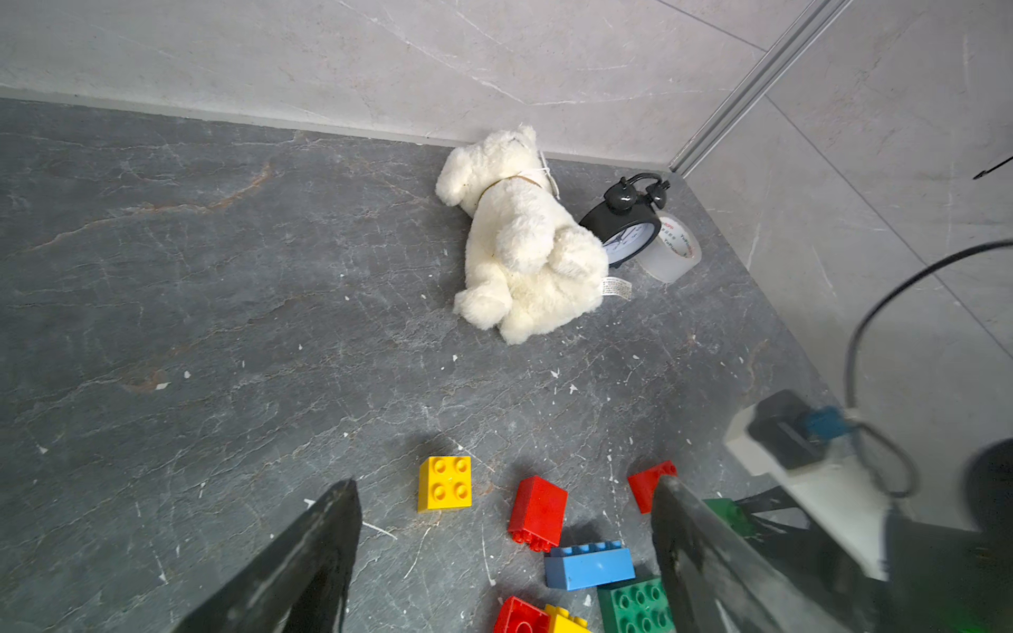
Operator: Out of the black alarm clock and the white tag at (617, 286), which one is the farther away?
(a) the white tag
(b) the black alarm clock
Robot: b
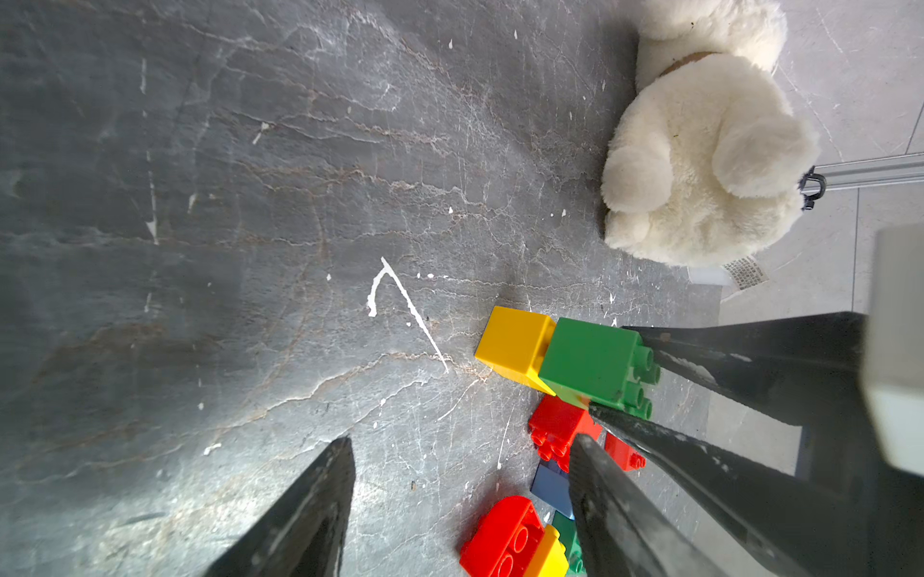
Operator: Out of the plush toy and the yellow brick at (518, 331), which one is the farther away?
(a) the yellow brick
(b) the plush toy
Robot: b
